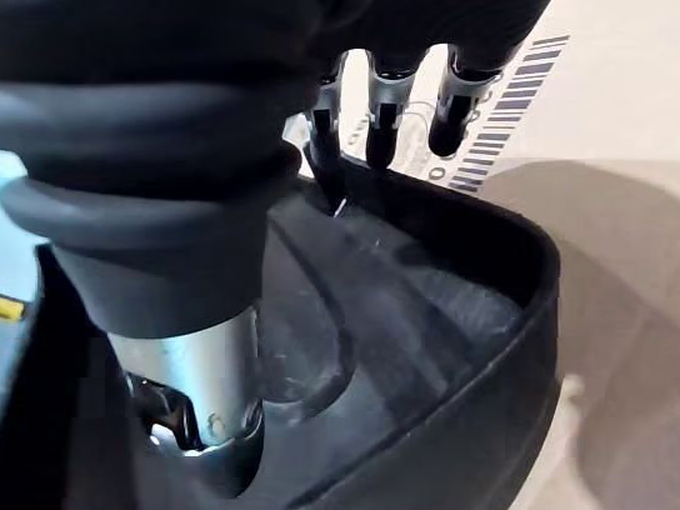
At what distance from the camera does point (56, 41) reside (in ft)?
0.125

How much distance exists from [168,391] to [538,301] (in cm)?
9.5

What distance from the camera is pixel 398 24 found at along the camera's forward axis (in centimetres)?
6.6

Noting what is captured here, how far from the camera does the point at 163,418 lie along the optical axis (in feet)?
0.231

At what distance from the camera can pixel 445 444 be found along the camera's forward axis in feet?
0.292

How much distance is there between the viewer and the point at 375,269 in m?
0.181

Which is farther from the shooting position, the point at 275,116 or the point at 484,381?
the point at 484,381

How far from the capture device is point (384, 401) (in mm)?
148

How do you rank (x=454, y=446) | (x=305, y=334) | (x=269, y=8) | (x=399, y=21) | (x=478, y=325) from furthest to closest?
(x=305, y=334) > (x=478, y=325) > (x=454, y=446) > (x=399, y=21) > (x=269, y=8)

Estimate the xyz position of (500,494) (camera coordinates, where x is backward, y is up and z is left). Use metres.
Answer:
(-0.108, -0.067, -0.045)

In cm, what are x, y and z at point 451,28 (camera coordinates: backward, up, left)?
(-6.9, 4.1, -2.0)

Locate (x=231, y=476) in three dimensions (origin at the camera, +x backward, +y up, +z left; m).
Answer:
(-0.081, -0.047, 0.023)

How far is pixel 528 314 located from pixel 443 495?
51 millimetres

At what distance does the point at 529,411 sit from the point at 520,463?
0.016m

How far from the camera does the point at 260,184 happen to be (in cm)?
5.8

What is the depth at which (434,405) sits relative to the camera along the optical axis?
8.9 centimetres

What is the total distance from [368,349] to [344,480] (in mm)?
87

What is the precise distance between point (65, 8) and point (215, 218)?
27 millimetres

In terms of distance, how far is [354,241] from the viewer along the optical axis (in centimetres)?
19.8

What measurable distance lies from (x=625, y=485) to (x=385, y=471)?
0.064 meters

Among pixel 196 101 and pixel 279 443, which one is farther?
pixel 279 443

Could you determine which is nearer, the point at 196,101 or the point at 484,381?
the point at 196,101

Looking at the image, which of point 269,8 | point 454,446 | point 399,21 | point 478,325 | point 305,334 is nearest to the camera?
point 269,8
